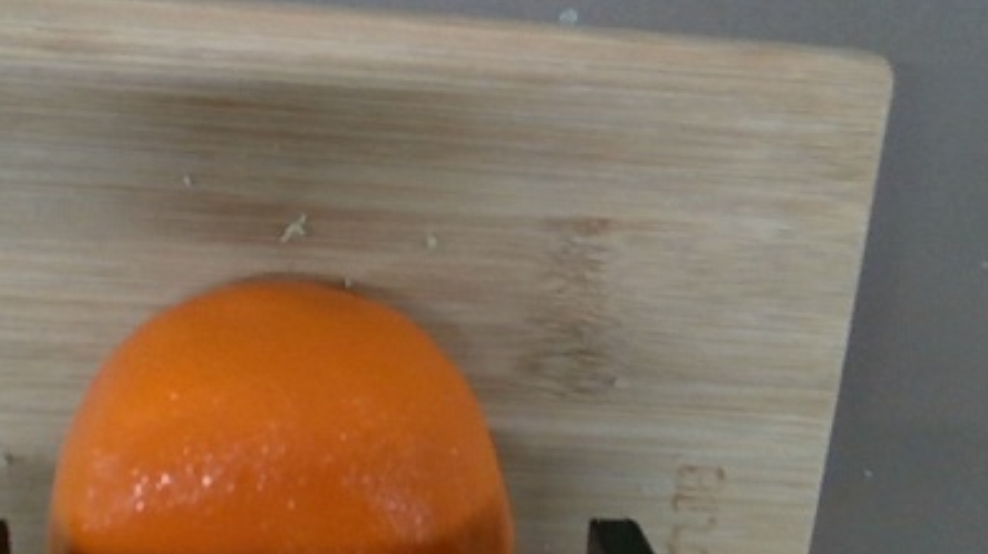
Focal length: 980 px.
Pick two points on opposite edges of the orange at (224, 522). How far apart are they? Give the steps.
Actual size ≈ 7.0 cm
Edge pixels: (51, 522), (510, 522)
Apparent size = 510 - 51 = 459 px
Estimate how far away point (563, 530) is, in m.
0.197
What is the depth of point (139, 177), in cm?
17.8
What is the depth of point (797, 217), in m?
0.185
